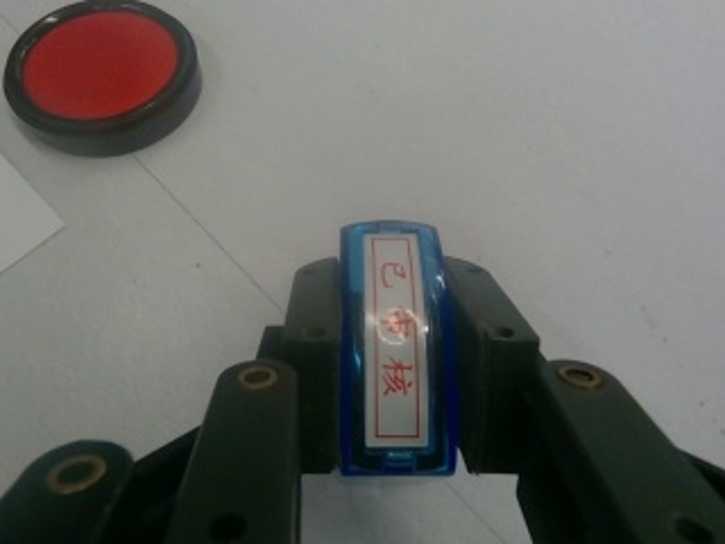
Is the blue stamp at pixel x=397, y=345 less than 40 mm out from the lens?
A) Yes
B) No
B
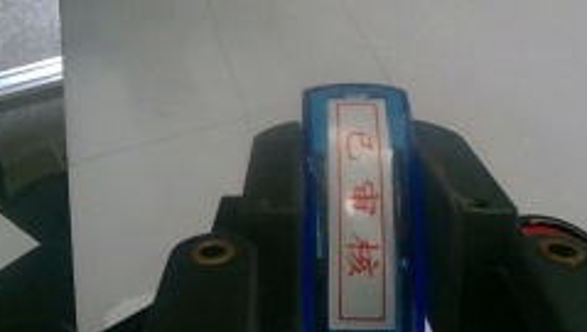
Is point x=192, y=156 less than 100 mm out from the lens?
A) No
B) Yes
A
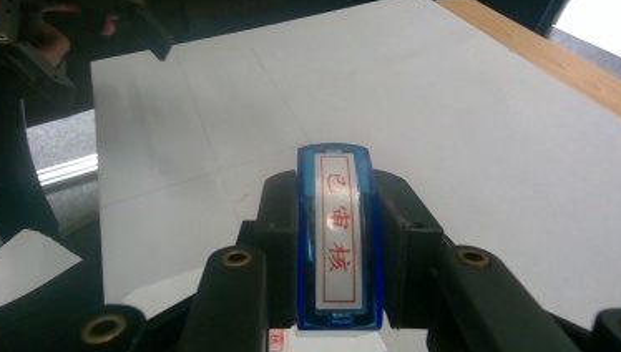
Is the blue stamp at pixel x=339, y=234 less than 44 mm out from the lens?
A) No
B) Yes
A
